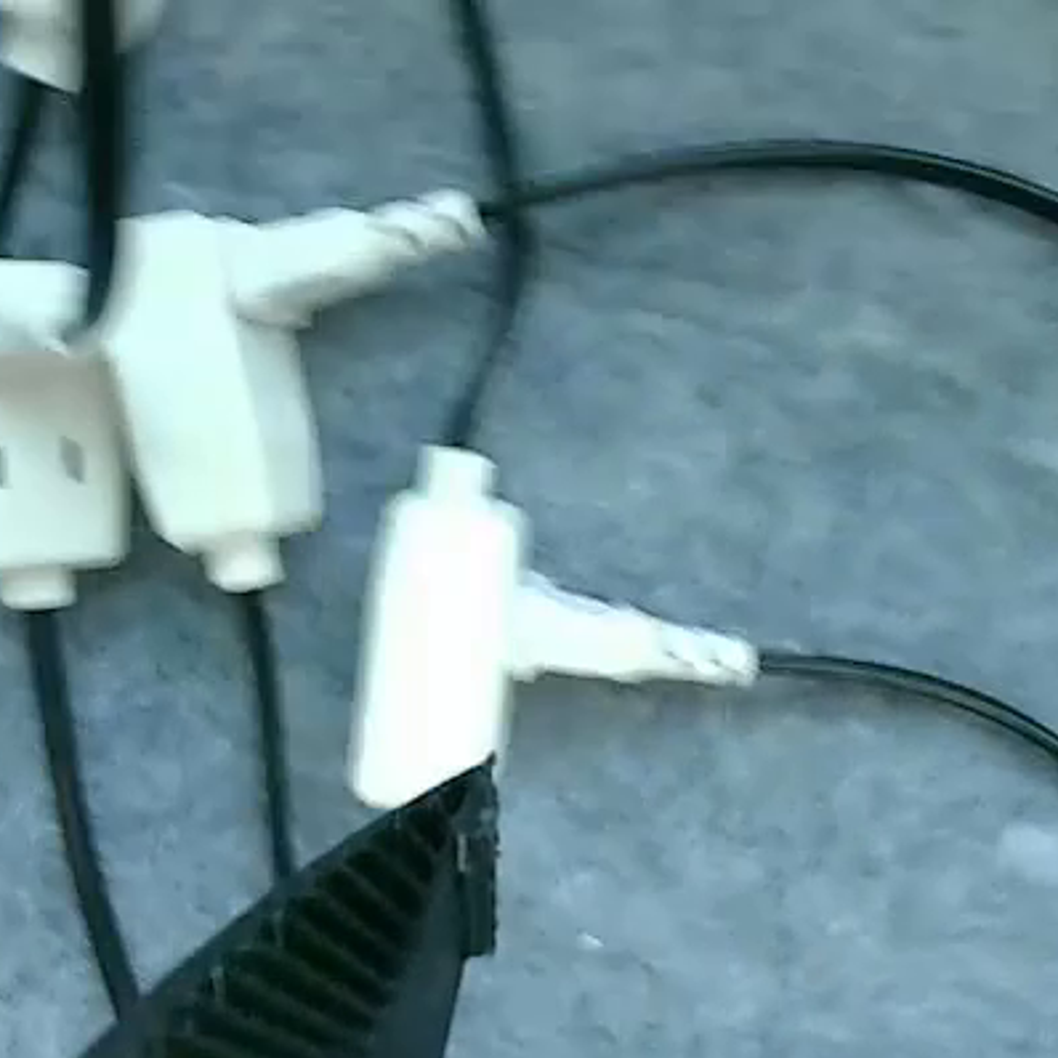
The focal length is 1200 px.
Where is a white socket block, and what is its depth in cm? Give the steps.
Pixel: (453, 543)
Edges: (366, 622), (509, 638)
Size in the image = √((509 - 366)² + (638 - 622)²) = 144 px
True size ≈ 2.3 cm
Distance from the camera = focal length × true size / size in the image = 1200 × 2.3 / 144 = 19.2 cm
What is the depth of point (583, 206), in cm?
20.2
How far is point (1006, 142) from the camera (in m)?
0.193
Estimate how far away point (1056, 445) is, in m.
0.197
